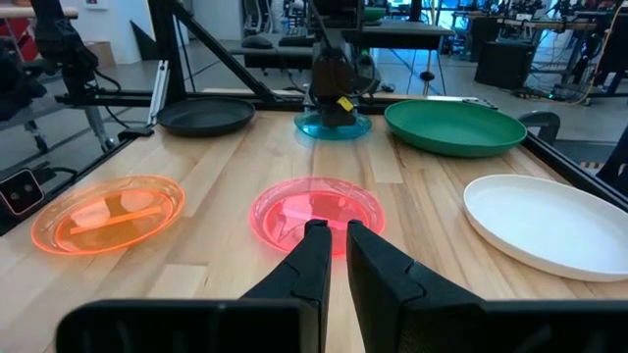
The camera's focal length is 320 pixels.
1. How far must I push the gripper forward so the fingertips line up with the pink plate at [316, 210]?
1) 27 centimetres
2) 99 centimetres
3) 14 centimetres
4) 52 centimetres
1) 27 centimetres
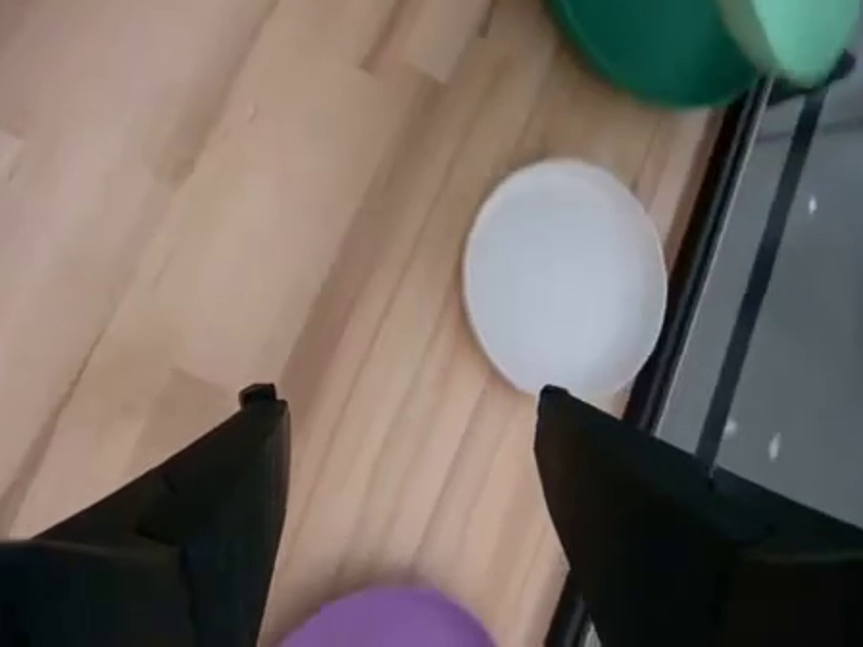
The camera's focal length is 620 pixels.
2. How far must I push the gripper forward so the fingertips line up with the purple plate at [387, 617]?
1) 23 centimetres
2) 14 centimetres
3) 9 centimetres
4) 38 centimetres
1) 23 centimetres
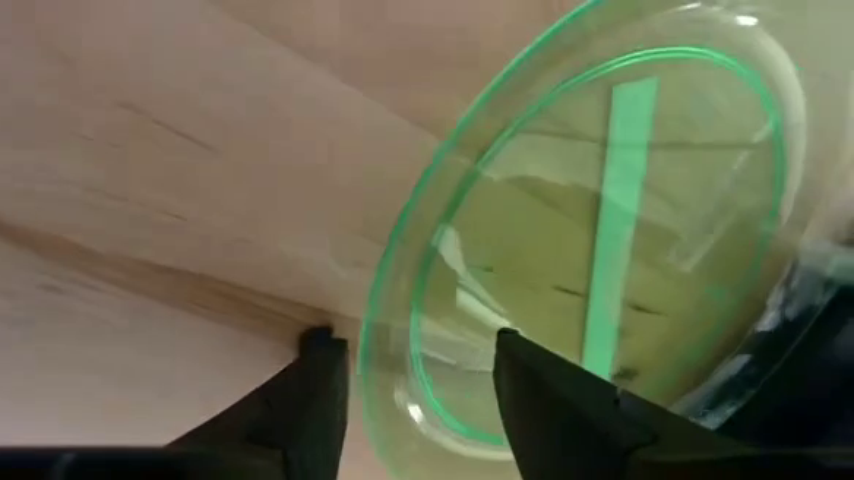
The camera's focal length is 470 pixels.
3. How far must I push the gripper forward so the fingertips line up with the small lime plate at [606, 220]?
2 centimetres
